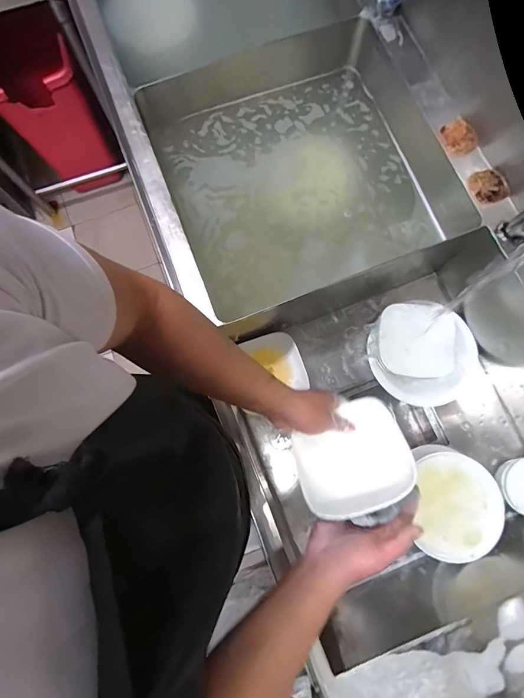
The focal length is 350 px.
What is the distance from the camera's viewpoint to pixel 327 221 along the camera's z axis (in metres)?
0.739

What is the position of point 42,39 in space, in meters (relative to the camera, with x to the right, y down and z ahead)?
(-0.601, -0.846, 0.965)

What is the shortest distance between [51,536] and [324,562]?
35.8cm

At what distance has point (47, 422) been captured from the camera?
161 mm

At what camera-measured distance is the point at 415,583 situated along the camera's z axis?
0.659 metres

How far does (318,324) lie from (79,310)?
2.050 feet

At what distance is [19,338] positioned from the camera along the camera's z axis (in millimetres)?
156

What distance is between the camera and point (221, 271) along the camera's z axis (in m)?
0.708

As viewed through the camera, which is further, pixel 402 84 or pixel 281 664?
pixel 402 84

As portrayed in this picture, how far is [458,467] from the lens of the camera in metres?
0.666

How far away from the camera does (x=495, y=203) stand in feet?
2.105

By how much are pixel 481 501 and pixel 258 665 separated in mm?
504

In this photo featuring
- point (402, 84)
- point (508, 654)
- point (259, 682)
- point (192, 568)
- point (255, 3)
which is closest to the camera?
point (192, 568)

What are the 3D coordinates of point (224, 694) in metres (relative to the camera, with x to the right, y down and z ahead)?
(-0.037, 0.338, 0.345)

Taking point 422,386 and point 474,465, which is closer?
point 474,465

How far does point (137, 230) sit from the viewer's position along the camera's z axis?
5.399 feet

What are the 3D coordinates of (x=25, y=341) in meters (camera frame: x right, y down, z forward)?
(-0.107, -0.004, 0.159)

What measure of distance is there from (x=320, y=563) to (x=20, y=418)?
0.395m

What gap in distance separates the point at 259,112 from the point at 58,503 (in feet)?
3.000

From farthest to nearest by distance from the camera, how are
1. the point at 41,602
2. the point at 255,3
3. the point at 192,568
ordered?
the point at 255,3 > the point at 192,568 > the point at 41,602

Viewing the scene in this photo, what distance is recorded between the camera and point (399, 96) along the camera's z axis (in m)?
0.775

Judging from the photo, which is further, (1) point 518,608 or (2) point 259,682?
(1) point 518,608

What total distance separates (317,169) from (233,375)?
573 mm
